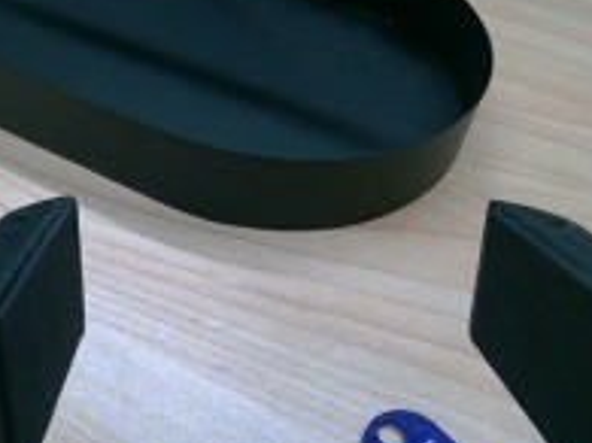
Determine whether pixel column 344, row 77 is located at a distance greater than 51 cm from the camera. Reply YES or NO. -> NO
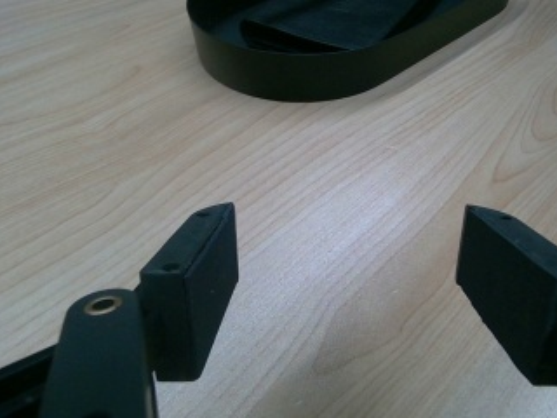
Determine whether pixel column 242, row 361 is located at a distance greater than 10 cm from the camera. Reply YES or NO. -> YES
